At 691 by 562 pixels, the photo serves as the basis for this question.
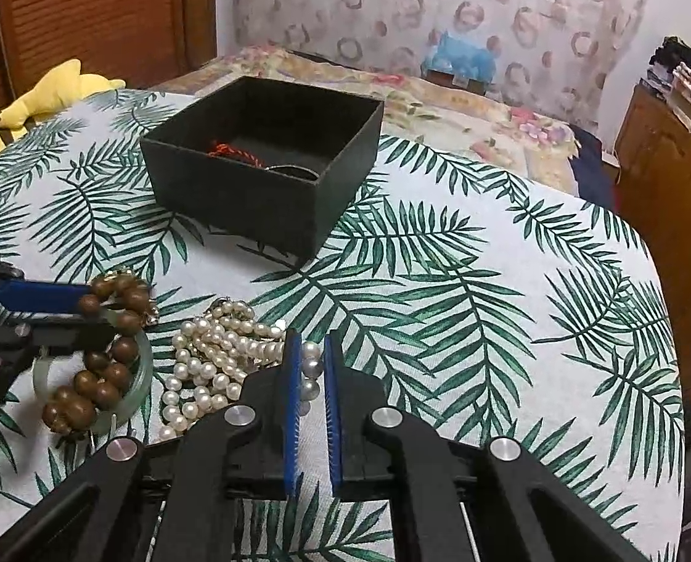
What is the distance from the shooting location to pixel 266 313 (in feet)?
0.657

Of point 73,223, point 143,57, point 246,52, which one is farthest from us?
point 246,52

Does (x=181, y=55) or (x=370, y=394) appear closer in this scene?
(x=370, y=394)

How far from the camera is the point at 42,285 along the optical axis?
15.0cm

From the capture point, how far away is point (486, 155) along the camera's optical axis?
3.140 feet

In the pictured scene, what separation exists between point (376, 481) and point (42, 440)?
16.9 cm

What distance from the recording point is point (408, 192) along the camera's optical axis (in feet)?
0.933

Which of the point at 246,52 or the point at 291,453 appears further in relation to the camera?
the point at 246,52

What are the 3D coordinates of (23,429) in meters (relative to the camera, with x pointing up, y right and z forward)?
(-0.082, -0.160, 0.130)

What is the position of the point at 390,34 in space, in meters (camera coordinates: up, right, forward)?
(1.316, 0.272, 1.736)

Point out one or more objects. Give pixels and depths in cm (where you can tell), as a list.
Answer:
- yellow plush toy [50,97]: 50.9 cm
- pearl necklace [216,357]
- pale green bangle [130,397]
- black open box [265,152]: 30.2 cm
- brown wooden bead bracelet [99,376]

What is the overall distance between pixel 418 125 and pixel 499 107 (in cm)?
42.2

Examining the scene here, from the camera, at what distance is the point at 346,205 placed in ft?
0.841

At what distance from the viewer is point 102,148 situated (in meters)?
0.299

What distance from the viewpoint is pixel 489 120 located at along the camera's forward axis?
1127 mm

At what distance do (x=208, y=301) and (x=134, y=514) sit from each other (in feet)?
0.508

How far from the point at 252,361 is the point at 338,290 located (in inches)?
2.84

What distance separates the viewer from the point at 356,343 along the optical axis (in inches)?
7.64
